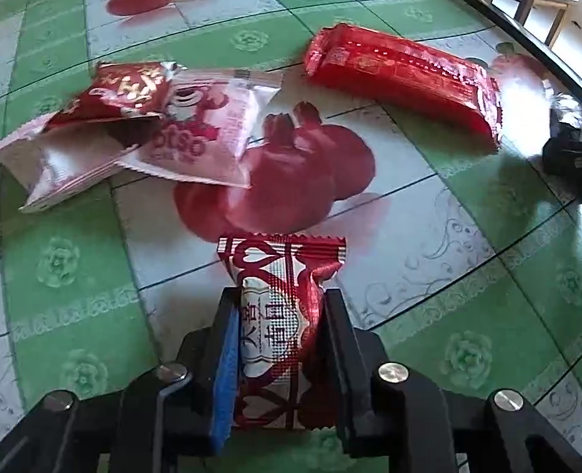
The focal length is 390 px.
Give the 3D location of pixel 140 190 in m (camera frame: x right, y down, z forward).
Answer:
(-0.063, -0.018, 0.152)

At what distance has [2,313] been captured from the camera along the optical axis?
4.69 inches

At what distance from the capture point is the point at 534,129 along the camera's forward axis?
18.6 centimetres

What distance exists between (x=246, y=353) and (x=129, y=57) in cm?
18.6

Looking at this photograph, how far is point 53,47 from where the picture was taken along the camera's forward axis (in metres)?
0.20

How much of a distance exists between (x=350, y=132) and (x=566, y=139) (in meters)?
0.11

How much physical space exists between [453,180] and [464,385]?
0.09 metres

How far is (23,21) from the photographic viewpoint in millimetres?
227

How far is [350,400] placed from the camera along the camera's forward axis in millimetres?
76

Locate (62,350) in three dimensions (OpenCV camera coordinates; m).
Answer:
(-0.081, 0.043, 0.117)

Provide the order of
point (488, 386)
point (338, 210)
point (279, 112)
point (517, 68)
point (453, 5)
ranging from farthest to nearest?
1. point (453, 5)
2. point (517, 68)
3. point (279, 112)
4. point (338, 210)
5. point (488, 386)

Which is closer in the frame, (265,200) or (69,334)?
(69,334)

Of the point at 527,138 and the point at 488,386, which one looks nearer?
the point at 488,386

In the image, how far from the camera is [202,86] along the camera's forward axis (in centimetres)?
15.7

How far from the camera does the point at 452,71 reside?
0.18m

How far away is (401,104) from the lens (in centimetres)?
18.2

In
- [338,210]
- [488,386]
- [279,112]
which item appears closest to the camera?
[488,386]

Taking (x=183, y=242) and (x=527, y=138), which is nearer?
(x=183, y=242)

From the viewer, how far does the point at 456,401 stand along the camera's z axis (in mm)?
76

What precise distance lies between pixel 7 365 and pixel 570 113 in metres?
0.28

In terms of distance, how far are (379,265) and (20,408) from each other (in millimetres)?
145

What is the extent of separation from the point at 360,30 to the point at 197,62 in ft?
0.31

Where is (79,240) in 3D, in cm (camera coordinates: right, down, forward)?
(-8.4, 0.3, 13.8)
